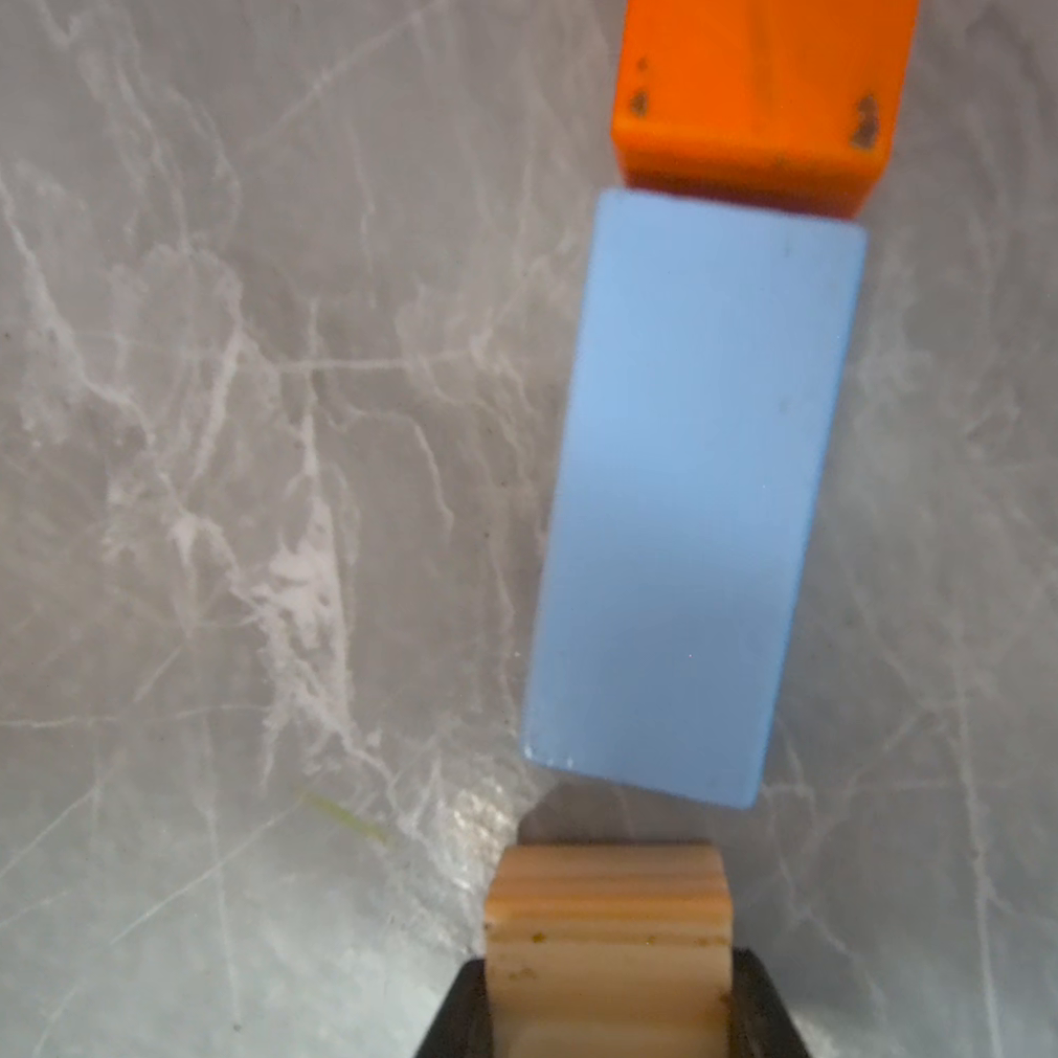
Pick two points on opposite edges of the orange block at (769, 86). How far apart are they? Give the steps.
Physical span ≈ 2.8 cm
Opposite edges: (618, 67), (900, 103)
Span in pixels = sqrt((900 - 618)^2 + (103 - 67)^2) = 284 px
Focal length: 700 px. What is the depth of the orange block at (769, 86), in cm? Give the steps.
Distance from the camera = focal length * physical span / span in pixels = 700 * 2.8 / 284 = 6.9 cm
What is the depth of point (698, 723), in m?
0.080
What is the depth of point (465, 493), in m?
0.094
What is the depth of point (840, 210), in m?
0.081
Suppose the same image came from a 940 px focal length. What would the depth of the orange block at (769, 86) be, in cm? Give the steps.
Distance from the camera = focal length * physical span / span in pixels = 940 * 2.8 / 284 = 9.3 cm
